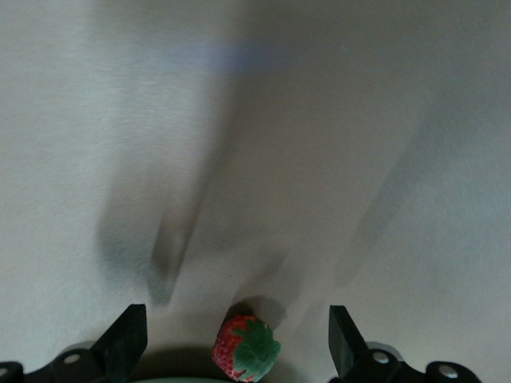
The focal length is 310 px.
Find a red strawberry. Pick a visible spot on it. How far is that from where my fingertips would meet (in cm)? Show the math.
Where the fingertips would meet: at (238, 311), depth ≈ 16.4 cm
Red strawberry: at (245, 349), depth ≈ 15.3 cm
Ahead = object depth - fingertip depth = 15.3 - 16.4 = -1.1 cm
Right of the fingertips ≈ 0.4 cm
Down from the fingertips ≈ 1.4 cm
Distance = √(ahead² + right² + down²) = √((-1.1)² + 0.4² + 1.4²) = 1.8 cm
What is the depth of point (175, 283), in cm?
15.7
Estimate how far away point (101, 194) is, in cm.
13.2
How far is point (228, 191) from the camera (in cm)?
13.7
